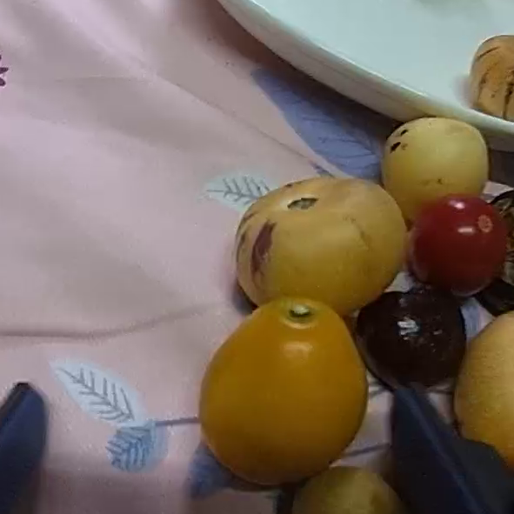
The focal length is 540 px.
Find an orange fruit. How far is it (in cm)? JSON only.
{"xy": [283, 390], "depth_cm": 10.2}
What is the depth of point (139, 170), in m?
0.171
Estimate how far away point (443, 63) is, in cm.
23.8
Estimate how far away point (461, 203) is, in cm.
14.2
